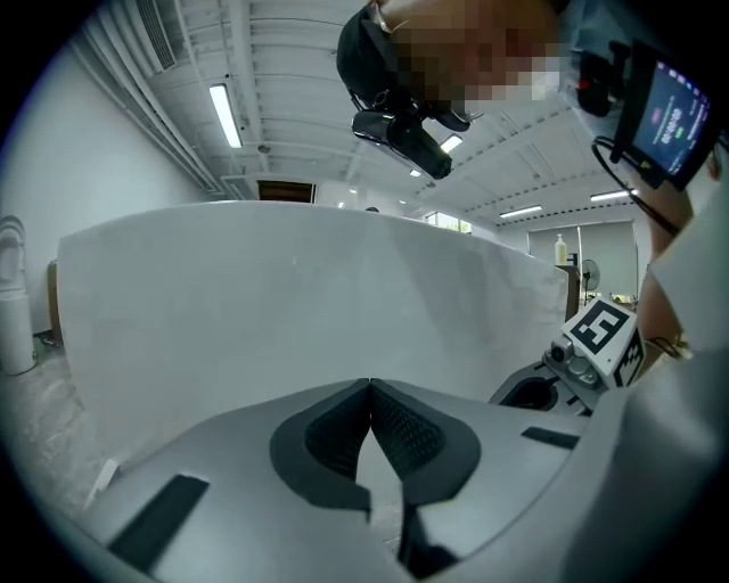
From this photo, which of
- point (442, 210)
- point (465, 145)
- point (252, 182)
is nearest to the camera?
point (465, 145)

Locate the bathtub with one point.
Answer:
(286, 309)

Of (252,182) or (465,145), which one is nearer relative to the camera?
(465,145)

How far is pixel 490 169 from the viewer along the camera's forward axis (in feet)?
8.066

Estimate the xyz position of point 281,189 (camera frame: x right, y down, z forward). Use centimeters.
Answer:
(-195.6, -237.9, 341.5)

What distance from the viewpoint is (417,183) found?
3518 millimetres

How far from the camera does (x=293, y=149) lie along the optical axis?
243.5cm

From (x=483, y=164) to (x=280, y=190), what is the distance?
4.224m

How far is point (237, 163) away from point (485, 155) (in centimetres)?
450.5

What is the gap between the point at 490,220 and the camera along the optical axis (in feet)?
15.579

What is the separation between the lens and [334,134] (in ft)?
7.074

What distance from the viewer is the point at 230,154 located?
2.081 meters

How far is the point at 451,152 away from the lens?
2.301 metres

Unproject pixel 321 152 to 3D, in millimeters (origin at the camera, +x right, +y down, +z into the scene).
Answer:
(-806, -2554, 2570)

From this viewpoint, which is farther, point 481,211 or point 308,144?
point 481,211

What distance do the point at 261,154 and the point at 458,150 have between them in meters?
3.366

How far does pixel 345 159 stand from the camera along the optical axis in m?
2.844

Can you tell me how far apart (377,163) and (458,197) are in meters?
2.354
